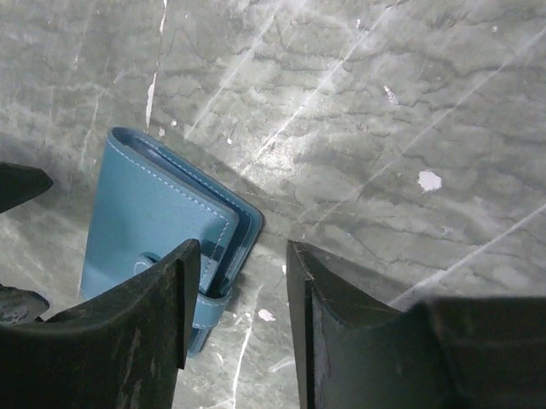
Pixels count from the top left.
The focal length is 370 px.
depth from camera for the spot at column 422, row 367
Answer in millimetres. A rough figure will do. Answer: approx. 34 millimeters
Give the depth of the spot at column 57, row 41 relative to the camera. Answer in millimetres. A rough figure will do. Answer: approx. 175 millimeters
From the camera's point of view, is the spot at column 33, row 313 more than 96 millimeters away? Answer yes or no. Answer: yes
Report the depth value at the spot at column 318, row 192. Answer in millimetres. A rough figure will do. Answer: approx. 141 millimeters
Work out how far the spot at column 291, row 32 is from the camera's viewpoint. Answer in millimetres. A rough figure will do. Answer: approx. 125 millimeters
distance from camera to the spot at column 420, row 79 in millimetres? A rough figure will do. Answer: approx. 113 millimeters
